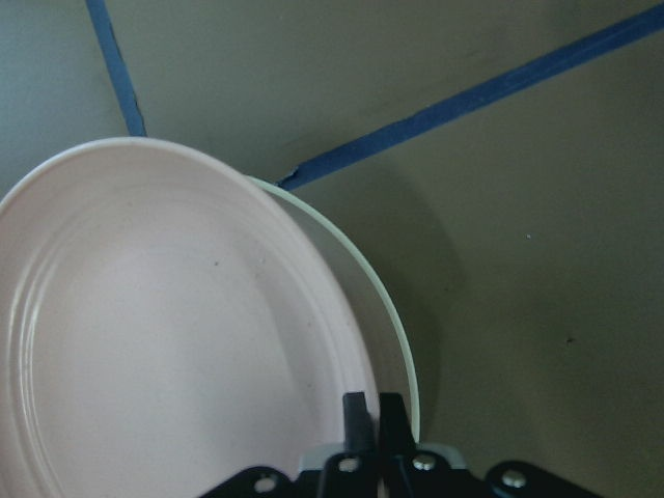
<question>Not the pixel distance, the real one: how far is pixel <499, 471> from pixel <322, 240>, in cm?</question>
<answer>12.1 cm.</answer>
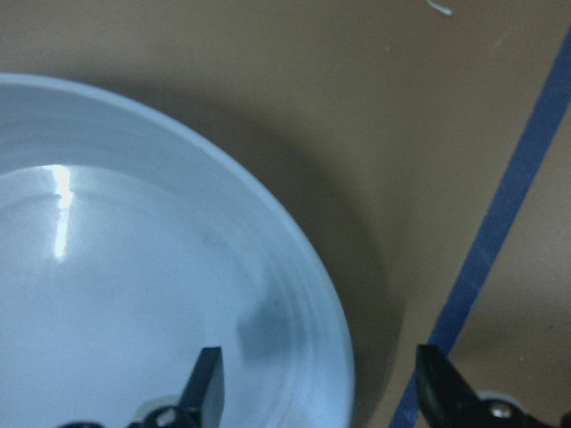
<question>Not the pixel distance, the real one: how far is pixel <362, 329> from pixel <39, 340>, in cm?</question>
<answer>12.8 cm.</answer>
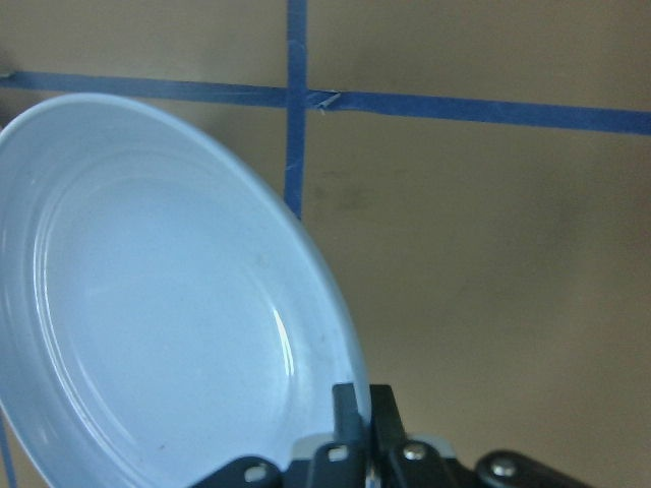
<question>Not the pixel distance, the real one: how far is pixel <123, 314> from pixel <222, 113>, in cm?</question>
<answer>12.5 cm.</answer>
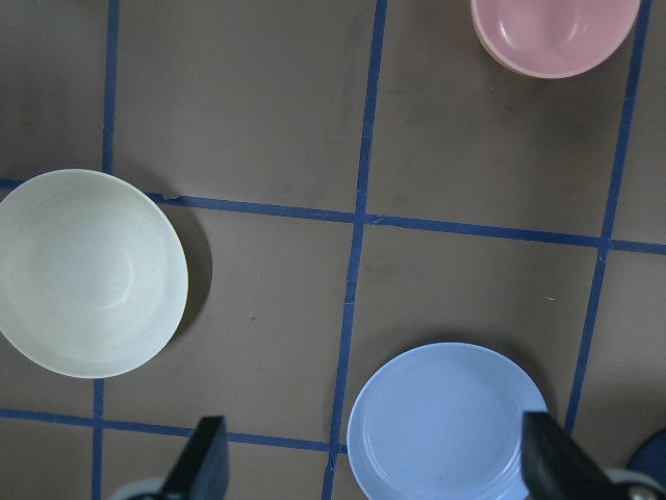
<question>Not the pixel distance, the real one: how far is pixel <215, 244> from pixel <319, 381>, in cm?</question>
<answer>17.4 cm.</answer>
